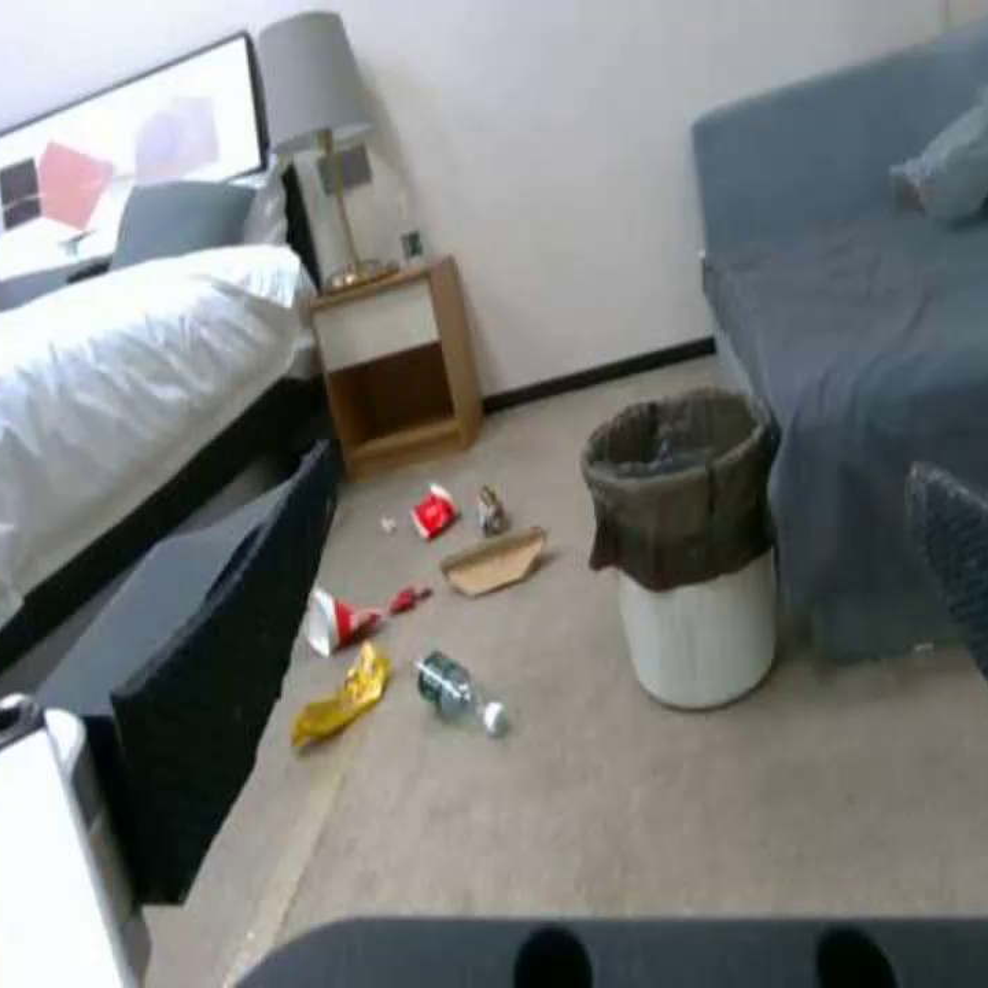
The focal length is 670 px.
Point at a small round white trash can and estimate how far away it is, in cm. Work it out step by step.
Location: (704, 636)
Edge pixels: (629, 645), (776, 624)
Size in the image = √((776 - 629)² + (645 - 624)²) = 148 px
Actual size ≈ 19.0 cm
Depth = focal length × actual size / size in the image = 670 × 19.0 / 148 = 86.0 cm
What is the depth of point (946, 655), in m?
0.815
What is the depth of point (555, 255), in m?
2.152
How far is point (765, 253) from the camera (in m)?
1.530
